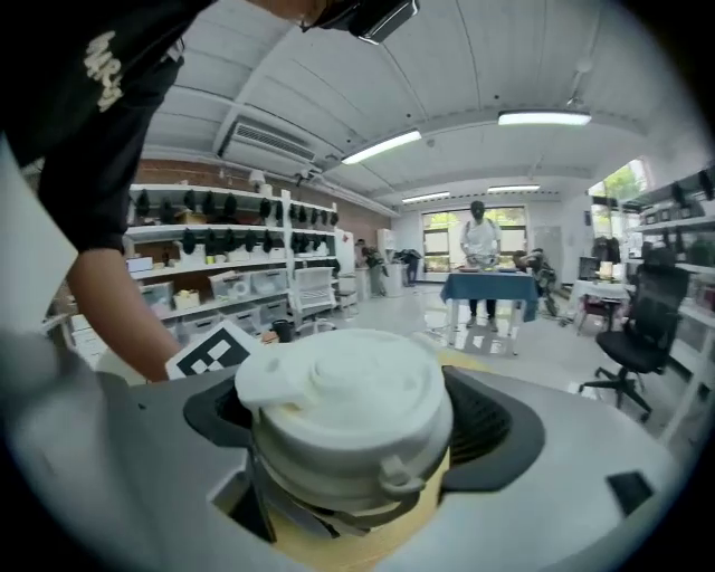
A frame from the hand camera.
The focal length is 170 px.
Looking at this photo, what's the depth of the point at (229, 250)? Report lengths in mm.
1694
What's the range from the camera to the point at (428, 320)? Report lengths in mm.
2496
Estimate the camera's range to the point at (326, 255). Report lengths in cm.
300.3
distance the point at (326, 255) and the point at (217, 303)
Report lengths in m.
1.897
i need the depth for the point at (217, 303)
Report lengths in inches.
62.4
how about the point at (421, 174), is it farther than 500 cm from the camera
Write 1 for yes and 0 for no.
0
